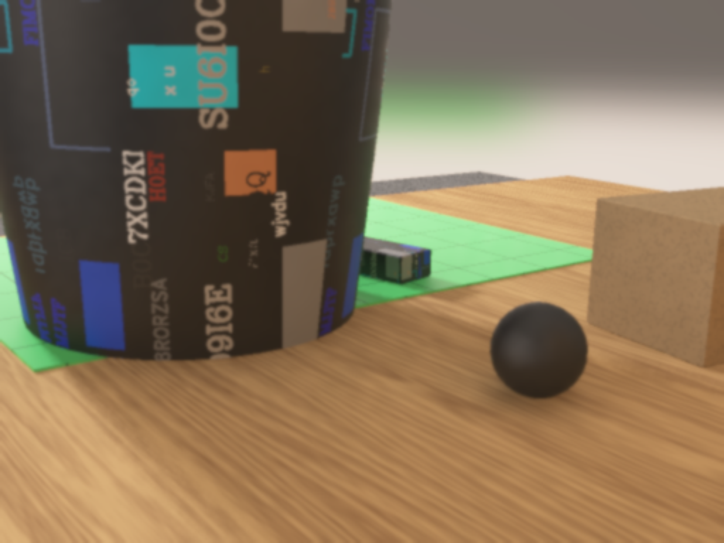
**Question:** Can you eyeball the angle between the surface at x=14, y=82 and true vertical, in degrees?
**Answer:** approx. 5 deg

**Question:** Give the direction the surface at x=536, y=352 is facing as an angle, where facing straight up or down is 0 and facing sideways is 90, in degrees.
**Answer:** approx. 74 deg

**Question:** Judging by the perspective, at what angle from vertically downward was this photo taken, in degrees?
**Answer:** approx. 76 deg

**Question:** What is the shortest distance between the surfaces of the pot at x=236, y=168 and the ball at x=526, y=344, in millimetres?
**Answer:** approx. 91 mm

